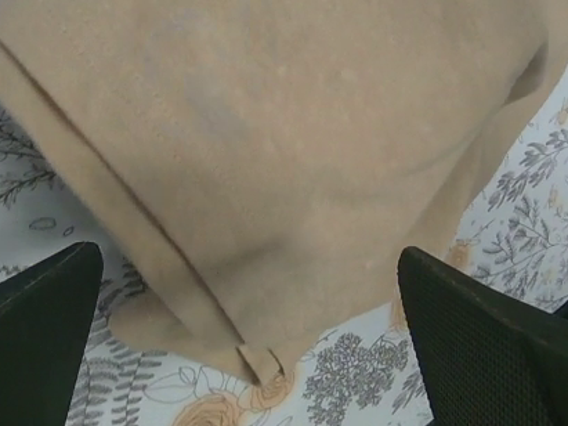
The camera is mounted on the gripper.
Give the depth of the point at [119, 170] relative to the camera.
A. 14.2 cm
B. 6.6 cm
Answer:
A
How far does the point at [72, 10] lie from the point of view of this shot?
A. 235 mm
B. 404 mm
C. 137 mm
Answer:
C
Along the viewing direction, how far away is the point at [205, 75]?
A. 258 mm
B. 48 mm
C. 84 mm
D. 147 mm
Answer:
D
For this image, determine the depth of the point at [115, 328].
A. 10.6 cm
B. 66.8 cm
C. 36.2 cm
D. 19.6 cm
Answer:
D
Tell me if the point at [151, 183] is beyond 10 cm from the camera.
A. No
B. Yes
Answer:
B
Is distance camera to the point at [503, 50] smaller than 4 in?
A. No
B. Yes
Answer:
A
